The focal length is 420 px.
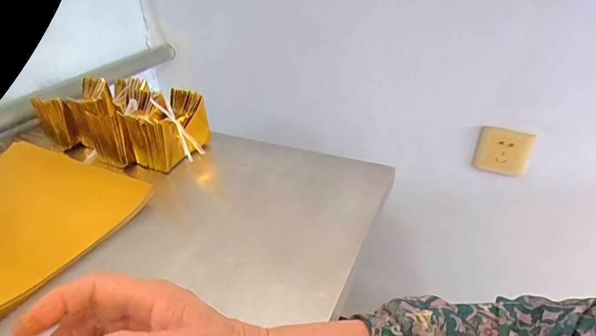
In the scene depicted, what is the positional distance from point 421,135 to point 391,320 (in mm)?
542

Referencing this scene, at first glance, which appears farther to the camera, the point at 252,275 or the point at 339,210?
the point at 339,210

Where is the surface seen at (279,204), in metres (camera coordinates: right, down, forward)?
(-0.022, 0.043, 0.500)

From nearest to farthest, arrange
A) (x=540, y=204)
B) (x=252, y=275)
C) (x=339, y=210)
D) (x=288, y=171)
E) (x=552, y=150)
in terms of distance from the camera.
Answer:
(x=252, y=275), (x=339, y=210), (x=288, y=171), (x=552, y=150), (x=540, y=204)

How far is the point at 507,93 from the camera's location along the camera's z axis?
0.640 metres

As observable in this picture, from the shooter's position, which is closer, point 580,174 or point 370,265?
point 580,174

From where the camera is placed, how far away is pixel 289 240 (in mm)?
453

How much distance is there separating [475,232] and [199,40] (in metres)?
0.702

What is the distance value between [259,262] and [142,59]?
612 millimetres

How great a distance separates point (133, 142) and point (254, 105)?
0.440m

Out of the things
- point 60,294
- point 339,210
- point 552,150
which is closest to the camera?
point 60,294

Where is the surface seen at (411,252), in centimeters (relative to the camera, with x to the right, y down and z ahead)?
(26.0, 19.4, 96.9)

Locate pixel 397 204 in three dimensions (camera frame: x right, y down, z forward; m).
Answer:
(0.212, 0.079, 0.901)

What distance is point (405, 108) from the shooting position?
0.718 m

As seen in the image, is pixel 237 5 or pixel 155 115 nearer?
pixel 155 115

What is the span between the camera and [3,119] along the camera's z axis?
667 millimetres

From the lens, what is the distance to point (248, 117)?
39.82 inches

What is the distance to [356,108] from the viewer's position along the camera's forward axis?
800 mm

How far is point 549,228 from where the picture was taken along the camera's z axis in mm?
844

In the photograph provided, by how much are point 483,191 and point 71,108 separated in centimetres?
71.8

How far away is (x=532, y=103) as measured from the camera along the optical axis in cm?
65.8

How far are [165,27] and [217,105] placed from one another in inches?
8.31

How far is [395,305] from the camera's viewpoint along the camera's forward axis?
317 mm
